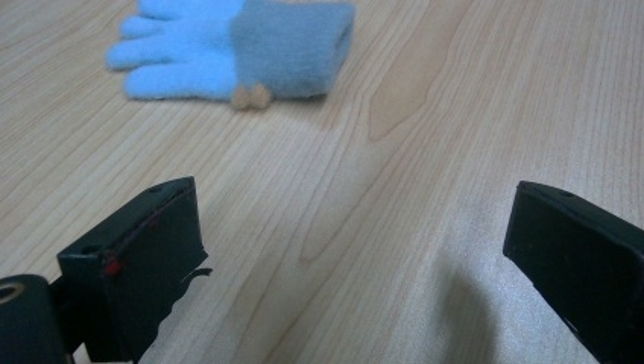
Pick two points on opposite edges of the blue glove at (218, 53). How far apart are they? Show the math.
Real size ≈ 12.5 cm
Opposite edges: (108, 53), (345, 53)
Apparent size = 345 − 108 = 237 px
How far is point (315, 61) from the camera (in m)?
0.142
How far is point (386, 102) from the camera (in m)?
0.152
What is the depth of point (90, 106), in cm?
16.2
